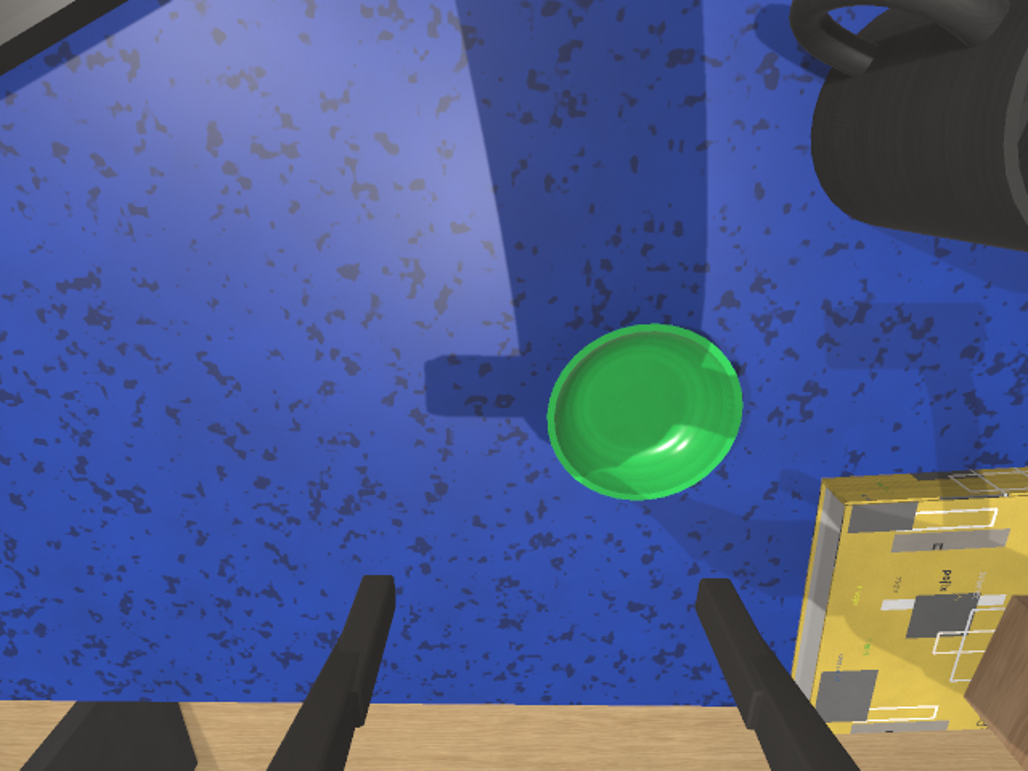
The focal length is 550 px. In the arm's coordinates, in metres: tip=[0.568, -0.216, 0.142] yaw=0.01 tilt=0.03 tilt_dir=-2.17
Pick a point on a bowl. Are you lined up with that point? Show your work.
Bowl: at (644, 412)
Where the gripper would land: (534, 392)
Gap right in the picture ≈ 0.049 m
Gap up in the picture ≈ -0.006 m
Picture right, in the arm's axes = (cos(yaw), sin(yaw)) = (cos(0.01), sin(0.01)) = (1.000, 0.010)
Picture up, in the arm's axes = (-sin(yaw), cos(yaw)) = (-0.010, 1.000)
Move = gap right · picture right + gap up · picture up = 0.049 · (1.000, 0.010) + (-0.006) · (-0.010, 1.000) = (0.049, -0.006) m
Target = tip + move = (0.568, -0.216) + (0.049, -0.006) = (0.617, -0.222) m
Distance to move = √(0.049² + (-0.006)²) = 0.049 m
Lined up (within 0.02 m)? 0.049 ≥ 0.02, so no
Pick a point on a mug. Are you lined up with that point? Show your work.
Mug: at (924, 116)
Where the gripper would land: (534, 392)
Gap right in the picture ≈ 0.099 m
Gap up in the picture ≈ 0.108 m
Picture right, in the arm's axes = (cos(yaw), sin(yaw)) = (cos(0.01), sin(0.01)) = (1.000, 0.010)
Picture up, in the arm's axes = (-sin(yaw), cos(yaw)) = (-0.010, 1.000)
Move = gap right · picture right + gap up · picture up = 0.099 · (1.000, 0.010) + 0.108 · (-0.010, 1.000) = (0.098, 0.109) m
Target = tip + move = (0.568, -0.216) + (0.098, 0.109) = (0.666, -0.107) m
Distance to move = √(0.098² + 0.109²) = 0.147 m
Lined up (within 0.02 m)? 0.147 ≥ 0.02, so no
